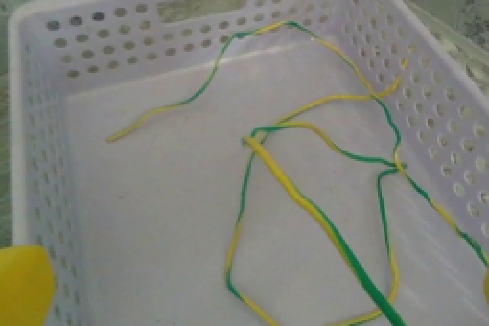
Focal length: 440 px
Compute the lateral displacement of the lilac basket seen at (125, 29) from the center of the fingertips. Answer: 103mm to the left
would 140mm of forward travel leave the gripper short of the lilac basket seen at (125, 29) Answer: yep
